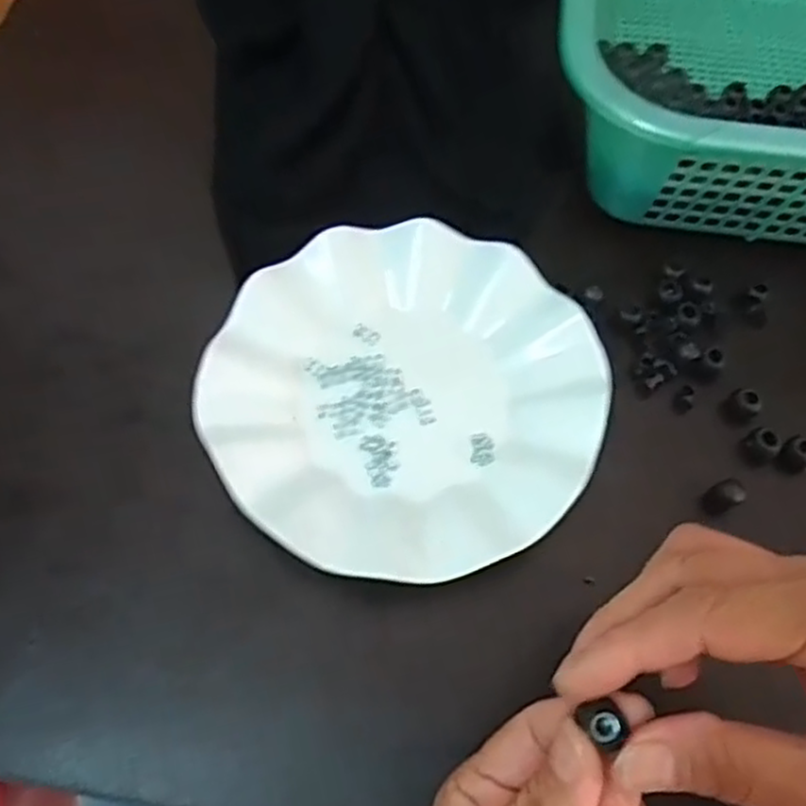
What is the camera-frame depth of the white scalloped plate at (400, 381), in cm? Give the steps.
Opposite edges: (192, 402), (611, 402)
Actual size across the line of sight ≈ 20.5 cm
Size in pixels = 611 - 192 = 419 px
Focal length ≈ 740 px
Depth = focal length × actual size / size in pixels = 740 × 20.5 / 419 = 36.2 cm
